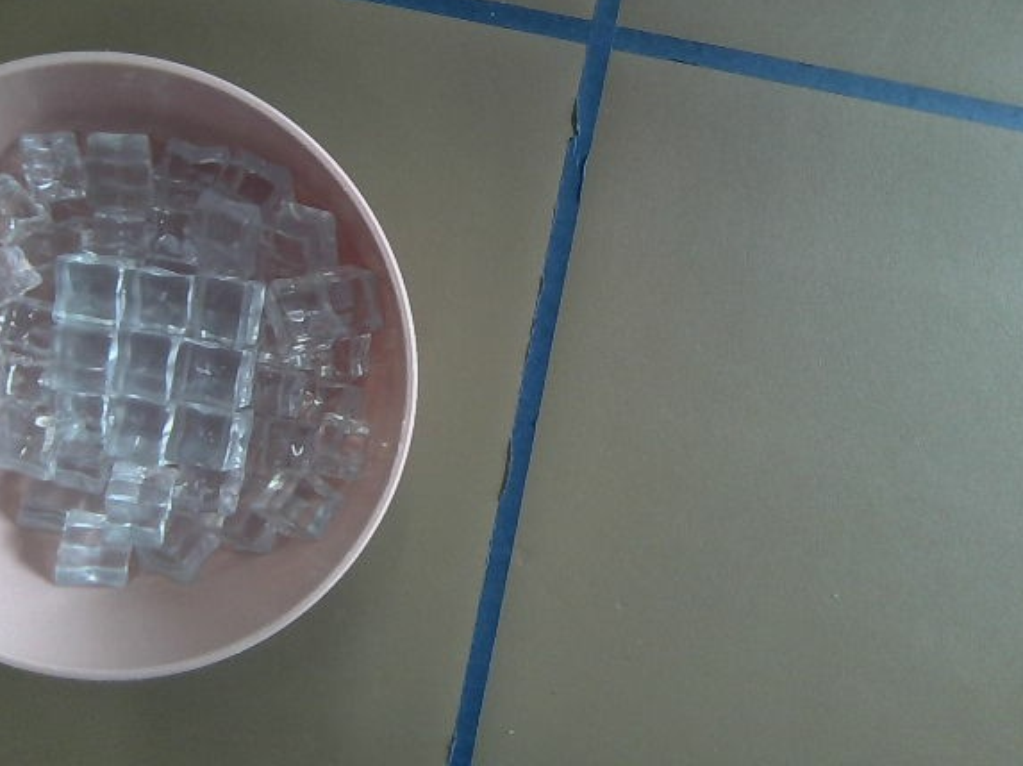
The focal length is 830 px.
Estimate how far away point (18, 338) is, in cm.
31.1
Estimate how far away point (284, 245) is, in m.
0.309
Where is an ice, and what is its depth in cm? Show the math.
Location: (93, 556)
Edges: (59, 545), (130, 555)
Size in pixels = sqrt((130 - 59)**2 + (555 - 545)**2) = 72 px
Physical size ~ 2.5 cm
Depth = focal length * physical size / size in pixels = 830 * 2.5 / 72 = 28.8 cm
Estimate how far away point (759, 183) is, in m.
0.358
